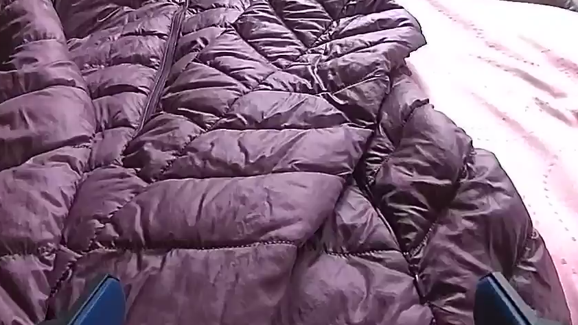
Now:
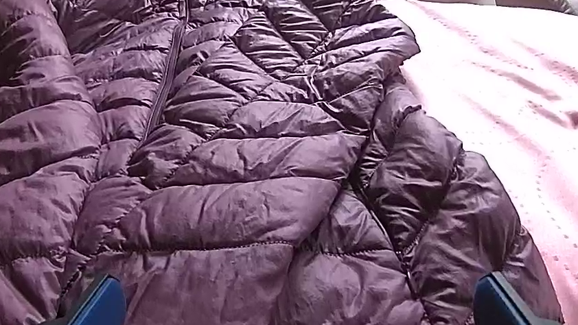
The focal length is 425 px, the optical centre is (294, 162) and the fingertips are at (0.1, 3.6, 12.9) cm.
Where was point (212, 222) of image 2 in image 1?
[211, 219]
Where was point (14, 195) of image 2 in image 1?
[2, 186]
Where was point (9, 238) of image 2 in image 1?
out of view
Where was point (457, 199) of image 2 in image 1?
[468, 198]
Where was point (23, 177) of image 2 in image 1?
[12, 168]
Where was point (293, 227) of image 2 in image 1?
[297, 226]
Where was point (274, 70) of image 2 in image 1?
[276, 58]
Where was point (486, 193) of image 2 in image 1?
[497, 193]
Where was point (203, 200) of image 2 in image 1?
[202, 195]
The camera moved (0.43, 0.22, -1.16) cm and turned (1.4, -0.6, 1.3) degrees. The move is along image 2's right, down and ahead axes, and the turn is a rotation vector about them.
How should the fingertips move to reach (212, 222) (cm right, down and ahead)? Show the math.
In image 1: (211, 219)
Lens distortion: small
Corrected for the turn = (211, 219) rotated by (-1.4, 0.6, -1.3) degrees = (217, 231)
Parallax in y = 231 - 222 = 9 px, too small to triangulate
Estimated depth ≈ 18.6 cm
Right of the camera = (x - centre x) * depth / focal length = (212 - 294) * 18.6 / 425 = -3.6 cm
Down from the camera = (y - centre y) * depth / focal length = (222 - 162) * 18.6 / 425 = 2.6 cm
Offset = (right, down, depth) - fingertips = (-3.6, 2.6, 18.6) - (0.1, 3.6, 12.9) = (-3.7, -1.0, 5.7) cm
Would the fingertips close on that exact spot? no
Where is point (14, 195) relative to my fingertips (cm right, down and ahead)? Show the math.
In image 1: (2, 186)
Lens distortion: too large to triangulate
Estimated depth ≈ 17.5 cm
Right of the camera ≈ -13.7 cm
Down from the camera ≈ 1.6 cm
Offset = (right, down, depth) - fingertips = (-13.7, 1.6, 17.5) - (0.1, 3.6, 12.9) = (-13.8, -2.0, 4.6) cm
Would the fingertips close on that exact spot? no
